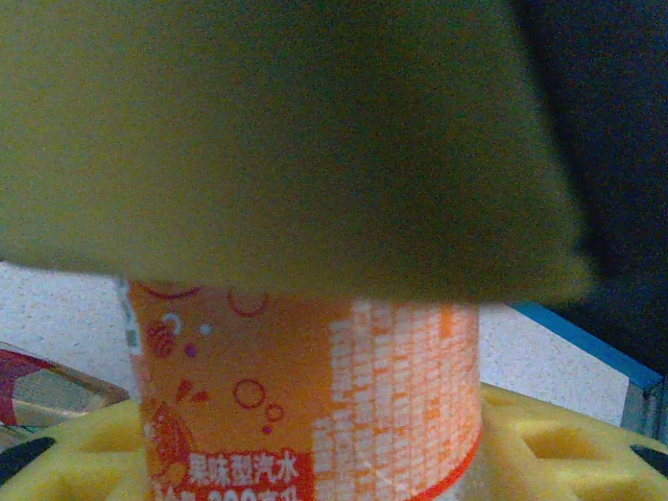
Of point (633,334) and point (216,413), the one with the larger depth is point (633,334).
The camera's distance to the label near (304,397) comes out to 4.8 cm.
Along the camera's viewing axis, point (474,382) is 6.3 cm out.
Of point (33,429) and point (638,284), the one sitting further away is point (638,284).
